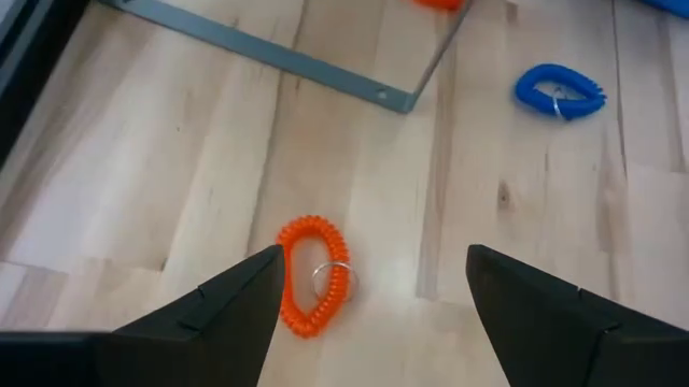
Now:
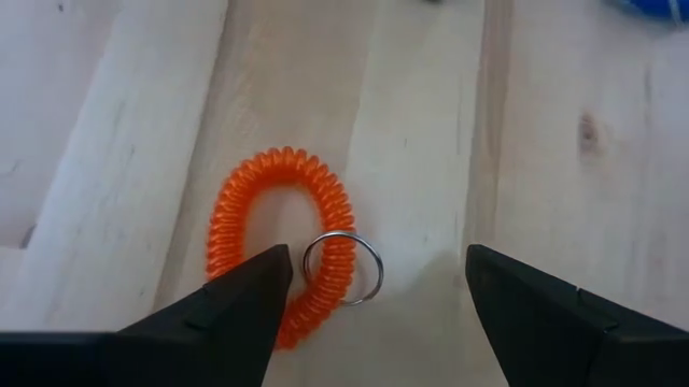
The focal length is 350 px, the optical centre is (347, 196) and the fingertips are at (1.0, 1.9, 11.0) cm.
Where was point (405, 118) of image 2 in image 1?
[382, 193]
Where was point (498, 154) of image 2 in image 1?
[443, 211]
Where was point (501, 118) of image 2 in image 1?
[445, 190]
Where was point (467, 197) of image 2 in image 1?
[421, 242]
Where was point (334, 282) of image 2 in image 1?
[336, 295]
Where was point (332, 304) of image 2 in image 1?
[334, 309]
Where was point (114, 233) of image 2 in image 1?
[208, 264]
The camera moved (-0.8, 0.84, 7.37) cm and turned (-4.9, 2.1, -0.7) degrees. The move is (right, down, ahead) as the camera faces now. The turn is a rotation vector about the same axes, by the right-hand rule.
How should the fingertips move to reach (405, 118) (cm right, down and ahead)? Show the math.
Match in image 1: (382, 193)
Lens distortion: small
Corrected for the turn = (382, 193) rotated by (4.9, -2.1, 0.7) degrees = (369, 163)
Parallax in y = 163 - 118 = 45 px
Pixels from centre = 163 - 196 = -33 px
Depth = (focal length × move down - pixels from centre × move ahead) / parallax = (350 × 0.84 - (-33) × 7.37) / 45 = (294 - (-243.21)) / 45 = 537.21 / 45 = 11.9 cm
Right of the camera = (x - centre x) × depth / focal length = (405 - 347) × 11.9 / 350 = 2.0 cm
Down from the camera = (y - centre y) × depth / focal length = (118 - 196) × 11.9 / 350 = -2.7 cm
Offset = (right, down, depth) - fingertips = (2.0, -2.7, 11.9) - (1.0, 1.9, 11.0) = (1.0, -4.6, 0.9) cm
Would closing now pinch that exact spot? no
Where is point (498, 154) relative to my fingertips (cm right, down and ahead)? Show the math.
Match in image 1: (443, 211)
Lens distortion: small
Corrected for the turn = (443, 211) rotated by (4.9, -2.1, 0.7) degrees = (429, 182)
Parallax in x = 429 - 498 = -69 px
Pixels from centre = 429 - 347 = 82 px
Depth = (focal length × move right - pixels from centre × move ahead) / parallax = (350 × (-0.8) - 82 × 7.37) / (-69) = (-280 - 604.34) / (-69) = -884.34 / (-69) = 12.8 cm
Right of the camera = (x - centre x) × depth / focal length = (498 - 347) × 12.8 / 350 = 5.5 cm
Down from the camera = (y - centre y) × depth / focal length = (154 - 196) × 12.8 / 350 = -1.5 cm
Offset = (right, down, depth) - fingertips = (5.5, -1.5, 12.8) - (1.0, 1.9, 11.0) = (4.5, -3.4, 1.8) cm
Would closing now pinch that exact spot? no
